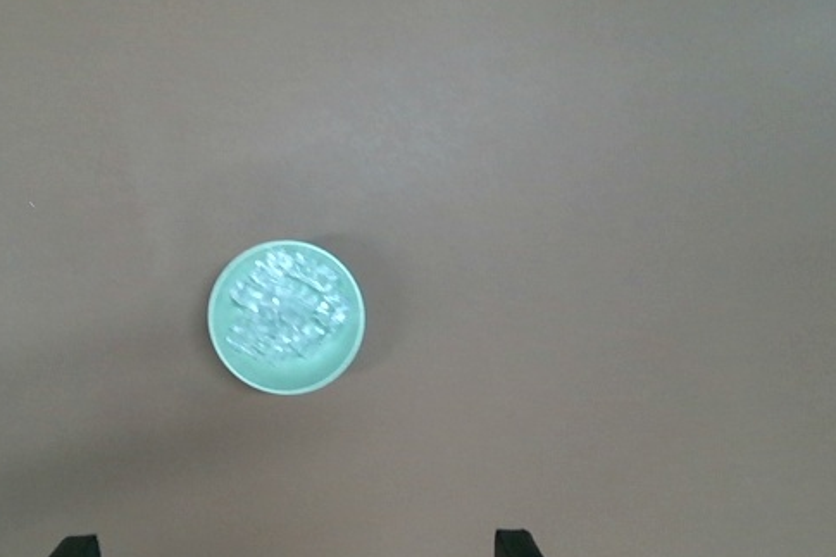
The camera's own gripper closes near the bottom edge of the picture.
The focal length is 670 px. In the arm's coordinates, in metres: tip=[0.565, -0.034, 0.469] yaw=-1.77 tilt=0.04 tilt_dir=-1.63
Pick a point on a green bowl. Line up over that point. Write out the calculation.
Green bowl: at (302, 375)
Where the gripper would land: (306, 313)
Gap right in the picture ≈ -0.004 m
Gap up in the picture ≈ -0.055 m
Picture right, in the arm's axes = (cos(yaw), sin(yaw)) = (cos(-1.77), sin(-1.77)) = (-0.198, -0.980)
Picture up, in the arm's axes = (-sin(yaw), cos(yaw)) = (0.980, -0.198)
Move = gap right · picture right + gap up · picture up = -0.004 · (-0.198, -0.980) + (-0.055) · (0.980, -0.198) = (-0.053, 0.015) m
Target = tip + move = (0.565, -0.034) + (-0.053, 0.015) = (0.512, -0.019) m
Distance to move = √((-0.053)² + 0.015²) = 0.055 m
Lined up to begin with (within 0.02 m)? 0.055 ≥ 0.02, so no
